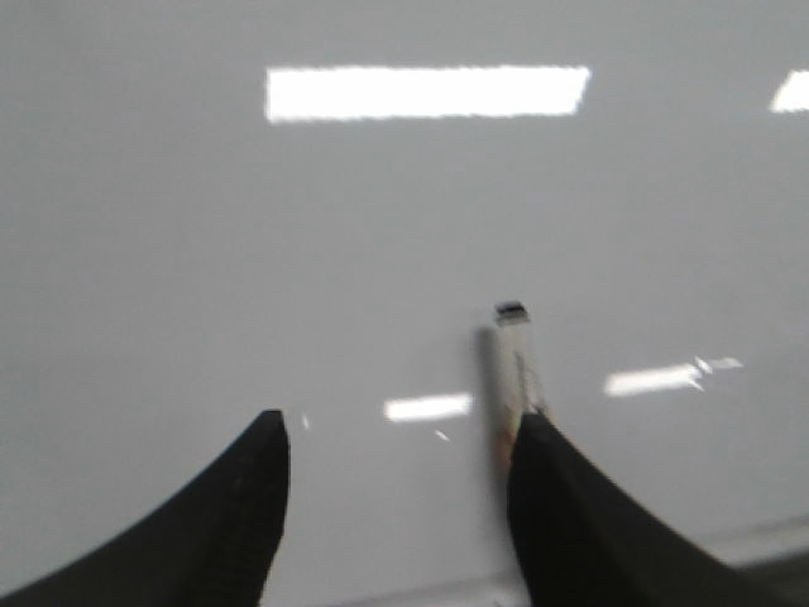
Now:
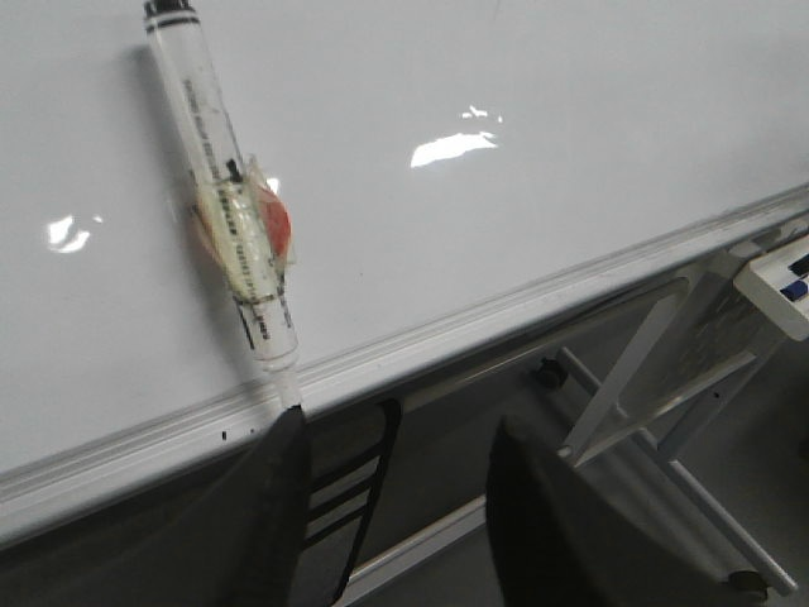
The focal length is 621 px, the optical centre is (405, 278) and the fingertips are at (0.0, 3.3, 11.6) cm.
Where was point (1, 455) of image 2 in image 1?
[382, 581]
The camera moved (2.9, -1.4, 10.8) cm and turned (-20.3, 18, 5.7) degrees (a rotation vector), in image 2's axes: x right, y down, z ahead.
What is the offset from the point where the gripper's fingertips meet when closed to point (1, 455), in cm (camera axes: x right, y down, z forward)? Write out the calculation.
Same point in image 1: (382, 581)
Lens distortion: small
Corrected for the turn = (382, 581) rotated by (20.3, -18, -5.7) degrees = (208, 358)
Shift in x = 208 − 1 = 207 px
Pixels from centre = 208 − 405 = -197 px
Depth = (focal length × move right − pixels from centre × move ahead) ÷ shift = (621 × 2.9 − (-197) × 10.8) ÷ 207 = (1800.9 − (-2127.6)) ÷ 207 = 3928.5 ÷ 207 = 19.0 cm
Right of the camera ≈ -12.2 cm
Down from the camera ≈ 5.4 cm
Offset = (right, down, depth) − fingertips = (-12.2, 5.4, 19.0) − (0.0, 3.3, 11.6) = (-12.2, 2.1, 7.4) cm
If I closed now, would that point be between the fingertips? no
